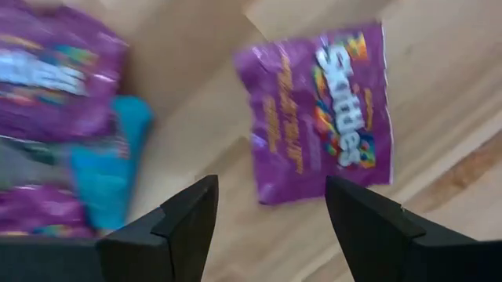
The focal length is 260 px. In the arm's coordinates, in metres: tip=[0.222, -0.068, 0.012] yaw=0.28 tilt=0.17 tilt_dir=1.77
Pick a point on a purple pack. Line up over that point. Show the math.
Purple pack: at (321, 153)
Going straight down, the gripper lands at: (270, 168)
Error right in the image ≈ 0.028 m
Error up in the image ≈ 0.008 m
Image right, in the arm's axes = (cos(yaw), sin(yaw)) = (cos(0.28), sin(0.28)) = (0.961, 0.276)
Image up, in the arm's axes = (-sin(yaw), cos(yaw)) = (-0.276, 0.961)
Move = error right · image right + error up · image up = 0.028 · (0.961, 0.276) + 0.008 · (-0.276, 0.961) = (0.025, 0.015) m
Target = tip + move = (0.222, -0.068) + (0.025, 0.015) = (0.247, -0.053) m
Length of the move = √(0.025² + 0.015²) = 0.029 m
Lined up before the move (within 0.02 m)? 0.029 ≥ 0.02, so no
